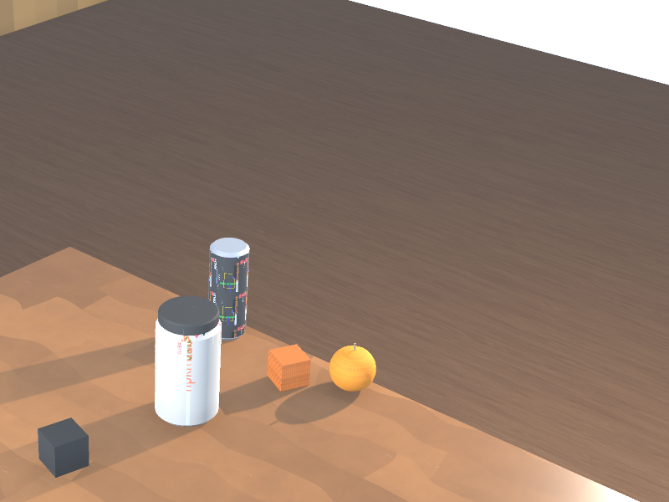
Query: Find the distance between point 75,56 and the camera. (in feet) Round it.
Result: About 18ft.
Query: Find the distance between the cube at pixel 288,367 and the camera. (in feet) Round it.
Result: About 5ft.
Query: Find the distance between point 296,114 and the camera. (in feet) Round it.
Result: About 17ft.
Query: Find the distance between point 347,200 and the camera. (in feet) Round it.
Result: About 14ft.
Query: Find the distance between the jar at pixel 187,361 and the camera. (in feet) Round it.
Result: About 5ft.
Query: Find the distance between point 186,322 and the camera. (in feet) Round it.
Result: About 5ft.
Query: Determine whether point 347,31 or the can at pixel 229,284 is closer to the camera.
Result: The can at pixel 229,284 is nearer the lens.
